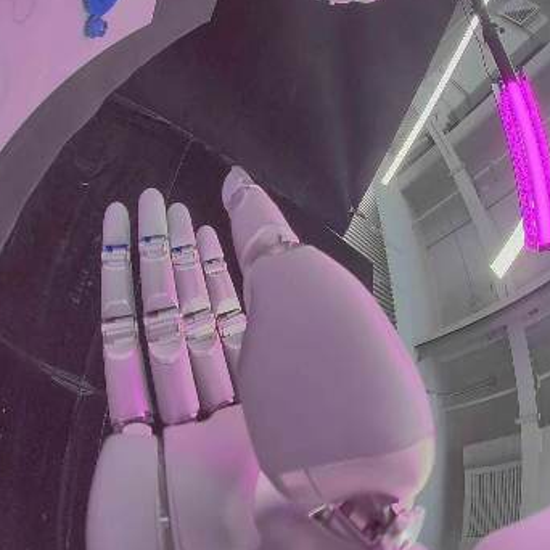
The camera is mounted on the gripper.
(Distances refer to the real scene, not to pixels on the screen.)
[request] Between pixel x=229, y=158 and pixel x=470, y=248, what's the distance?
[reply] 2819 mm
[request] Is pixel x=436, y=277 nearer the camera than pixel x=229, y=158 is? Yes or no?
[reply] No
[request] For pixel x=383, y=182 and pixel x=356, y=171, which is farther from the camera?
[reply] Pixel x=383, y=182
[request] Compare the depth of pixel x=470, y=248 and pixel x=140, y=76; which is closer to the camera?
[reply] Pixel x=140, y=76
[request] Checking: how far is pixel x=140, y=76 from pixel x=383, y=182?
[reply] 2516 mm
[request] How far off is pixel x=314, y=129 from whoever took this picture?
[reply] 960 mm
